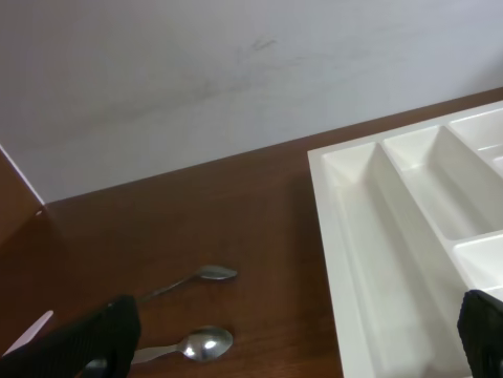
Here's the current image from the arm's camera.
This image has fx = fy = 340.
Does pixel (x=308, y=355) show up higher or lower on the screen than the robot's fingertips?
lower
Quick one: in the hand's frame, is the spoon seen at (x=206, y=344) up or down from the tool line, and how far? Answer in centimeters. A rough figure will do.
down by 17 cm
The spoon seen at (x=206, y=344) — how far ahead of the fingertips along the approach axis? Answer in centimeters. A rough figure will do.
approx. 12 cm
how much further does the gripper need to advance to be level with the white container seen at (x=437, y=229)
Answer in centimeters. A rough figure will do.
approx. 16 cm
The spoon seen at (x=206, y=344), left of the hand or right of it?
left
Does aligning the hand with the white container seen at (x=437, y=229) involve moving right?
yes
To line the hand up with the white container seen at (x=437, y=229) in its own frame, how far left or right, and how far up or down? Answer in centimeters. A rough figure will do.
right by 11 cm / down by 8 cm
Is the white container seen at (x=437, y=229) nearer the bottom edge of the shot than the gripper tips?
no
